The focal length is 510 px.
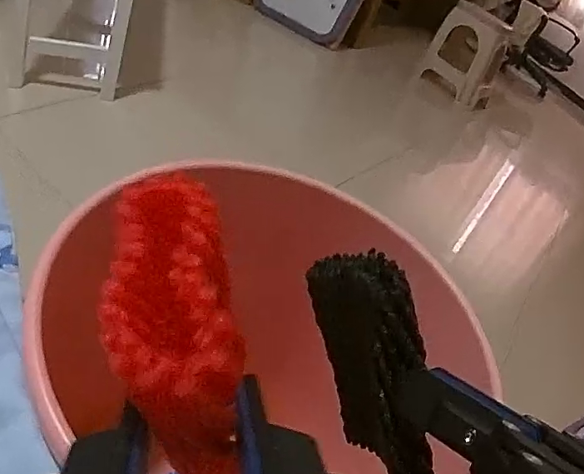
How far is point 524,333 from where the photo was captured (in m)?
1.293

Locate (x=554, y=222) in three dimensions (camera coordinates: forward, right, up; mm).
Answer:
(1948, 1109, 71)

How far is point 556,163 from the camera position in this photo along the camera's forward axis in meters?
2.552

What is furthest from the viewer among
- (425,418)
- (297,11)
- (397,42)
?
(397,42)

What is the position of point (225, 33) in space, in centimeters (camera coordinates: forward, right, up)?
(194.8, -24.4, 82.3)

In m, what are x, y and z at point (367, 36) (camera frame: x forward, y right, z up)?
(2.669, 0.449, 1.099)

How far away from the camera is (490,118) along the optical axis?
2526mm

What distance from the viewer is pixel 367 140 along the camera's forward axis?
167.9 centimetres

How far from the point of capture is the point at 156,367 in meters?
0.096

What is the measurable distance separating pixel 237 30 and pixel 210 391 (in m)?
2.158

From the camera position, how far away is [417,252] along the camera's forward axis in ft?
0.944

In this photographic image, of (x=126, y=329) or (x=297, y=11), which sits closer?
(x=126, y=329)

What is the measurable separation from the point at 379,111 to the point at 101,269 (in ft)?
5.906

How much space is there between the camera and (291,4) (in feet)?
7.392

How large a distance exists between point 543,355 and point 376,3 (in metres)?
1.774

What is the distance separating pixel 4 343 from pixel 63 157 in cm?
97.8

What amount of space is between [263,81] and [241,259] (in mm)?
1504

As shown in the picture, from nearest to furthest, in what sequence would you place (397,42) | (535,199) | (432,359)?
(432,359) < (535,199) < (397,42)

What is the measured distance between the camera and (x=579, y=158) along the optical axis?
292.7 cm

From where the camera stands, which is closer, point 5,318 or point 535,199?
point 5,318

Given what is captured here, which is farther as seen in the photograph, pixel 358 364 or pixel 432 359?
pixel 432 359

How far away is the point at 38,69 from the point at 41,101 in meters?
0.191

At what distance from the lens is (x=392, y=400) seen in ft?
0.546
